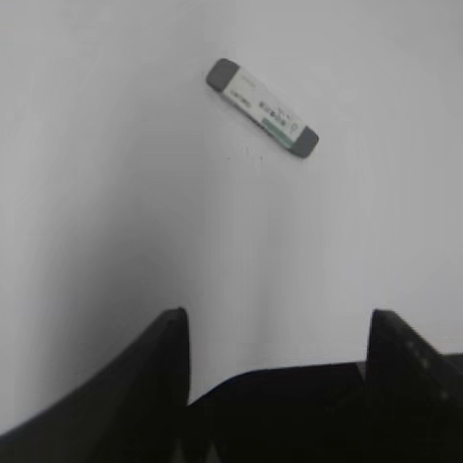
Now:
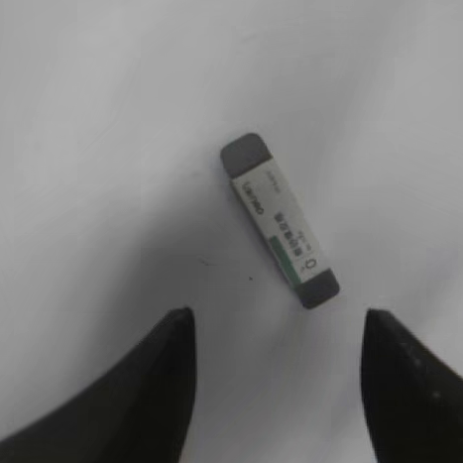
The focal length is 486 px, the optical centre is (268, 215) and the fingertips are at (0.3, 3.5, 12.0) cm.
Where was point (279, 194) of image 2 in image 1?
[255, 89]
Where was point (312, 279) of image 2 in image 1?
[299, 136]
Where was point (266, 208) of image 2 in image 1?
[251, 101]
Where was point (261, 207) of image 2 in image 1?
[248, 102]
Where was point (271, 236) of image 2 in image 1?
[262, 119]
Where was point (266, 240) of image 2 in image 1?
[259, 123]
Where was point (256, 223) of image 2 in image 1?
[249, 114]
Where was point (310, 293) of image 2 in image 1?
[303, 146]
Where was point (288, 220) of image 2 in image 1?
[268, 104]
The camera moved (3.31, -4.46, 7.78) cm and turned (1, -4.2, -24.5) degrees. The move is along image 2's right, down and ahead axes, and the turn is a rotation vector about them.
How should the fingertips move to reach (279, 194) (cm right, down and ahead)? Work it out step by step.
In image 1: (255, 89)
Lens distortion: small
Without the rotation = (255, 89) rotated by (-1, 4.2, 24.5) degrees = (341, 111)
Shift in y = 111 - 194 = -83 px
Pixels from centre = 111 - 215 = -104 px
Depth = (focal length * move down - pixels from centre * move ahead) / shift = (486 * (-4.46) - (-104) * 7.78) / (-83) = (-2167.56 - (-809.12)) / (-83) = -1358.44 / (-83) = 16.4 cm
Right of the camera = (x - centre x) * depth / focal length = (279 - 268) * 16.4 / 486 = 0.4 cm
Down from the camera = (y - centre y) * depth / focal length = (194 - 215) * 16.4 / 486 = -0.7 cm
From the fingertips = (right, down, depth) - fingertips = (0.4, -0.7, 16.4) - (0.3, 3.5, 12.0) = (0.1, -4.2, 4.4) cm
Would closing now pinch that exact spot? no
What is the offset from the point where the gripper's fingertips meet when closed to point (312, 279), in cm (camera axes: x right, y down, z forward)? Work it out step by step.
In image 1: (299, 136)
Lens distortion: small
Without the rotation = (299, 136) rotated by (-1, 4.2, 24.5) degrees = (362, 171)
Shift in y = 171 - 279 = -108 px
Pixels from centre = 171 - 215 = -44 px
Depth = (focal length * move down - pixels from centre * move ahead) / shift = (486 * (-4.46) - (-44) * 7.78) / (-108) = (-2167.56 - (-342.32)) / (-108) = -1825.24 / (-108) = 16.9 cm
Right of the camera = (x - centre x) * depth / focal length = (312 - 268) * 16.9 / 486 = 1.5 cm
Down from the camera = (y - centre y) * depth / focal length = (279 - 215) * 16.9 / 486 = 2.2 cm
From the fingertips = (right, down, depth) - fingertips = (1.5, 2.2, 16.9) - (0.3, 3.5, 12.0) = (1.2, -1.3, 4.9) cm
Would closing now pinch that exact spot? no
